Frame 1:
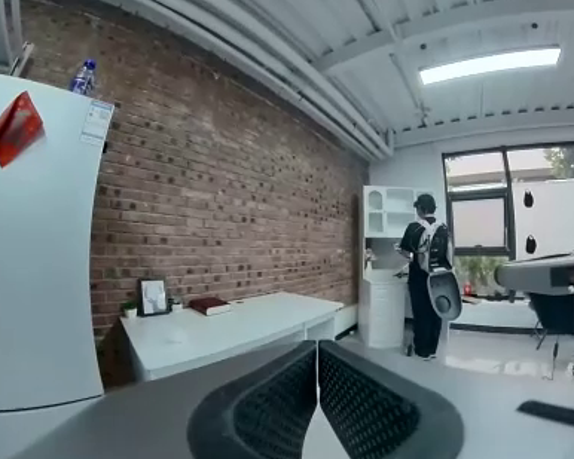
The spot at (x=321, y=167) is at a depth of 2.41 m.
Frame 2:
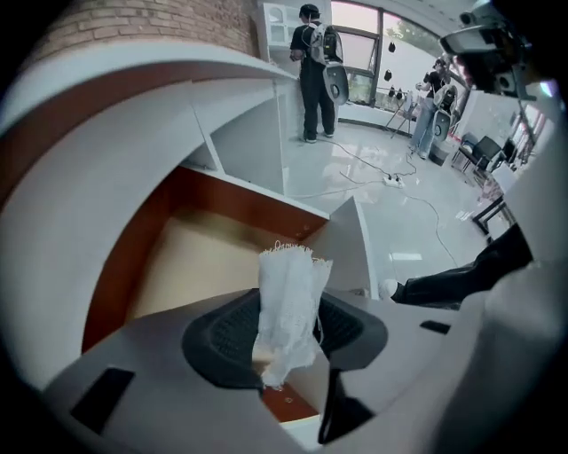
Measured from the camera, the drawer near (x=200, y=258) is 0.19 m away.
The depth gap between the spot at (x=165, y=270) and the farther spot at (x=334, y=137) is 1.50 m.
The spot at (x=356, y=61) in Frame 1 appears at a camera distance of 1.62 m.
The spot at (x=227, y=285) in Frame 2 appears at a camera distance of 0.19 m.
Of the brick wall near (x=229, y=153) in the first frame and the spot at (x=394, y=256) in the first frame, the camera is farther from the spot at (x=394, y=256) in the first frame.
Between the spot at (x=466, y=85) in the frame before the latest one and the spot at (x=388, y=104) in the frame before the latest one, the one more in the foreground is the spot at (x=466, y=85) in the frame before the latest one.
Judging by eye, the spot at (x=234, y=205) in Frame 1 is 1.58 m from the camera.
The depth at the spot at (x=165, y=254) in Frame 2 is 0.17 m.
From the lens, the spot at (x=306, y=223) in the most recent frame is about 0.23 m away.
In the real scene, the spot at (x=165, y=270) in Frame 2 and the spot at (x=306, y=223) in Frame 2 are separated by 0.24 m, point to point.
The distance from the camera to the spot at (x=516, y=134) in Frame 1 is 2.13 m.
